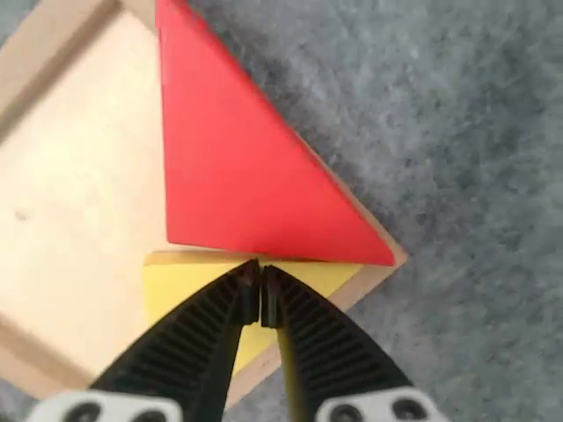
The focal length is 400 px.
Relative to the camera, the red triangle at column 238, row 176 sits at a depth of 11.1 centimeters.
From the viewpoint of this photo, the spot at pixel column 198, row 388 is 7.9 centimeters away.
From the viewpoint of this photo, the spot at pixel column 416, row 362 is 15.2 centimeters away.
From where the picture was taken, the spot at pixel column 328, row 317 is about 10.0 centimeters away.
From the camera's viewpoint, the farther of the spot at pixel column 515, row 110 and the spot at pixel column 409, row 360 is the spot at pixel column 409, row 360.
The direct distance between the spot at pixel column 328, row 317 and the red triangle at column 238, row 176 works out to 4.5 centimeters.
